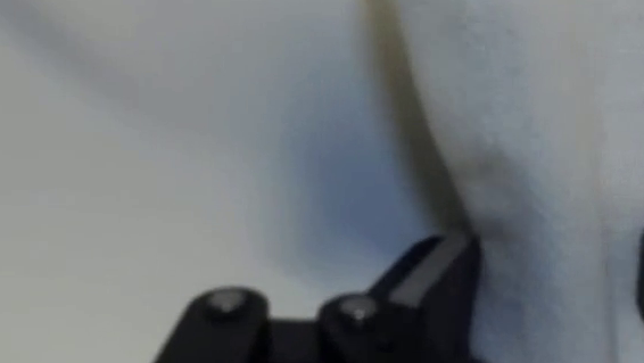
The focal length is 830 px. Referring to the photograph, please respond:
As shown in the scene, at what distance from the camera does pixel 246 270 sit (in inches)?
6.40

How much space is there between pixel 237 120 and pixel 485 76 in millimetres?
47

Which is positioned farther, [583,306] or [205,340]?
[583,306]

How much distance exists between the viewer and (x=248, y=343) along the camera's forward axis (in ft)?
0.373

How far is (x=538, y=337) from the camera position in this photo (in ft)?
0.499

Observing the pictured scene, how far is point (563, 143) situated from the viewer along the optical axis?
143 mm

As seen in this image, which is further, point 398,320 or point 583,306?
point 583,306

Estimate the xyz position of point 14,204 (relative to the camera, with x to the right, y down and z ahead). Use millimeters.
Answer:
(-56, 4, 162)

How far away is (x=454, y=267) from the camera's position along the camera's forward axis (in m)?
0.140

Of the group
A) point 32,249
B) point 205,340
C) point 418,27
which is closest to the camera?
point 205,340

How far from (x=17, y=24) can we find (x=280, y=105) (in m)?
0.048

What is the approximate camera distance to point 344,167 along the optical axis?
0.517 ft

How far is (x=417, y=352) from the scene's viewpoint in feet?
0.369

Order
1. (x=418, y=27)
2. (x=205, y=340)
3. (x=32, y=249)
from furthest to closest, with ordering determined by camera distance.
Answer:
(x=32, y=249)
(x=418, y=27)
(x=205, y=340)

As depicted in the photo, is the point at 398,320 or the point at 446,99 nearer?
the point at 398,320

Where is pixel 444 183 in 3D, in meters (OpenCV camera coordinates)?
(0.024, 0.000, 0.159)

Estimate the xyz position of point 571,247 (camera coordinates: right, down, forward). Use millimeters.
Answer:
(45, 12, 147)

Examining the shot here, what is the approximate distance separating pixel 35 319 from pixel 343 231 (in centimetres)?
6.1

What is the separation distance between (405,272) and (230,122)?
0.146ft

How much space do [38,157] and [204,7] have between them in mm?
42

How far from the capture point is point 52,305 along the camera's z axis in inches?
6.53

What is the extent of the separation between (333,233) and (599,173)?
5.1 cm

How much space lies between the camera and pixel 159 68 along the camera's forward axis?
0.510 ft
